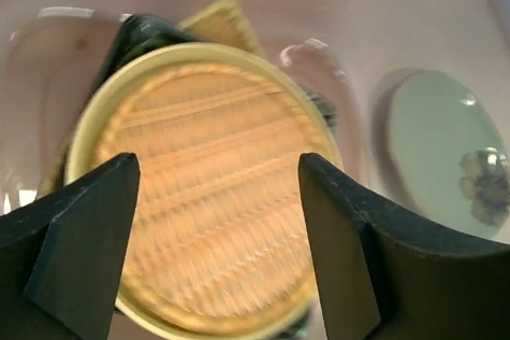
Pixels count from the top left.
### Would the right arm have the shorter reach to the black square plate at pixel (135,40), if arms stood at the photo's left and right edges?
no

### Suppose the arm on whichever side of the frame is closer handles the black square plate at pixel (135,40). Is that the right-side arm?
no

